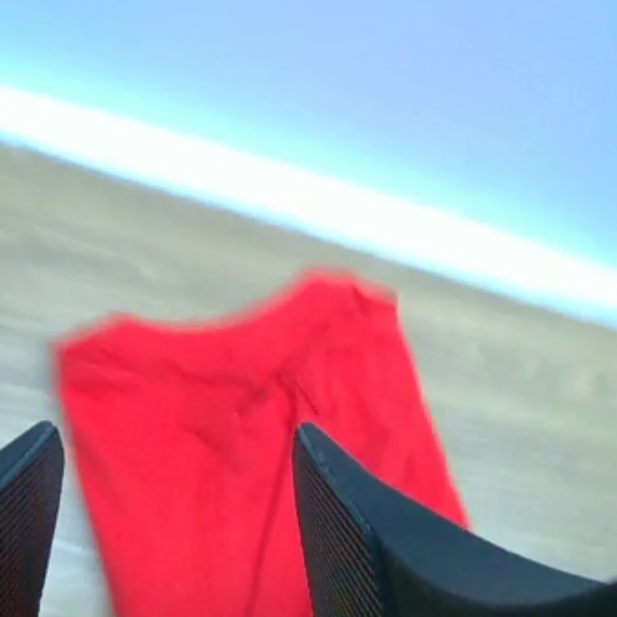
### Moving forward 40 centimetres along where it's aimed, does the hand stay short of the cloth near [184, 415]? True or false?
false

